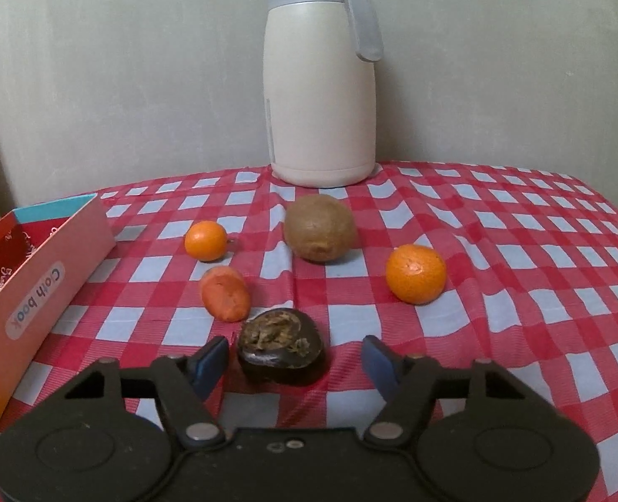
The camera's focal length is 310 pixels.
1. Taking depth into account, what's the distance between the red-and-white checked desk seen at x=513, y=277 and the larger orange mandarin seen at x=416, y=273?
Approx. 9 centimeters
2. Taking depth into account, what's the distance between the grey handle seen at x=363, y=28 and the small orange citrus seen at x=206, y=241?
Approx. 22 centimeters
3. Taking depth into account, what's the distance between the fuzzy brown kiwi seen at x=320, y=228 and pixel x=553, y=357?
Approx. 17 centimeters
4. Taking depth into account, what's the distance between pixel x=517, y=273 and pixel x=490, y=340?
Approx. 9 centimeters
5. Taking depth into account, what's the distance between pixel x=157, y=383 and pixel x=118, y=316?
Approx. 15 centimeters
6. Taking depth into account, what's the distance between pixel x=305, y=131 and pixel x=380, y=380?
Approx. 26 centimeters
